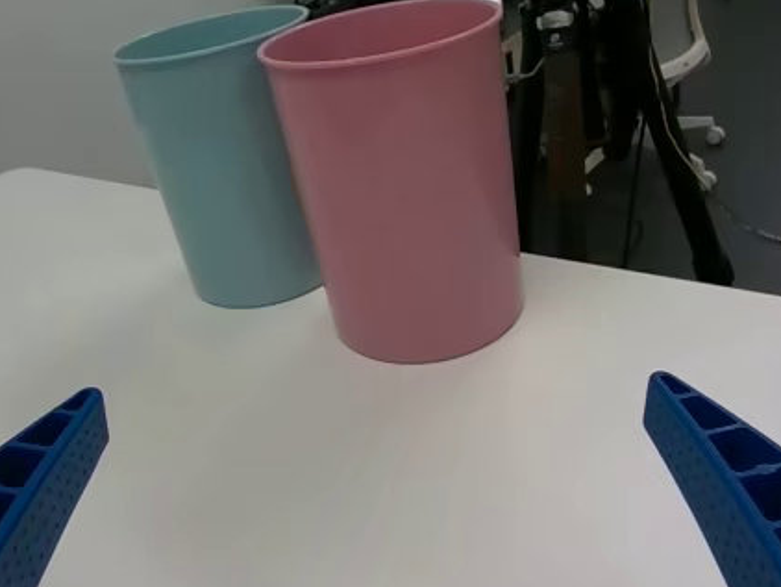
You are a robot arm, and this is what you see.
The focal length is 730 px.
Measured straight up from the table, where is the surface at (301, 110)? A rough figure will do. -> About 188 mm.
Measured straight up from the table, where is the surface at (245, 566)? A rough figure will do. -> About 0 mm.
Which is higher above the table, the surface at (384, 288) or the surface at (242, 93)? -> The surface at (242, 93).
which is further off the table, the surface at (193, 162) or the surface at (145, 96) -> The surface at (145, 96).
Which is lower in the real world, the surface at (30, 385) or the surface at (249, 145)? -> The surface at (30, 385).
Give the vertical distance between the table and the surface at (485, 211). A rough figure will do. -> About 101 mm.
